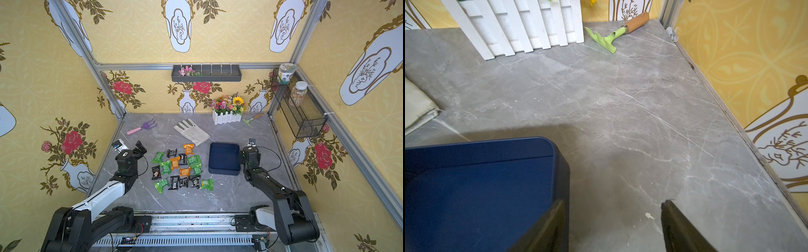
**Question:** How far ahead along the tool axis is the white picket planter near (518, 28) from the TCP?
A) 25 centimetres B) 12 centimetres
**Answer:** A) 25 centimetres

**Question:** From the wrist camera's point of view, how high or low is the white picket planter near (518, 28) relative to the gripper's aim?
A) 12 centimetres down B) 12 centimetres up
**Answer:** B) 12 centimetres up

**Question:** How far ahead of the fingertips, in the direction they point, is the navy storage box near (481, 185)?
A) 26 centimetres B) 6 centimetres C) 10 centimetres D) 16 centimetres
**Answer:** B) 6 centimetres

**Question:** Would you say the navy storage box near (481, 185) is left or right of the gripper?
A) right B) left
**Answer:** B) left

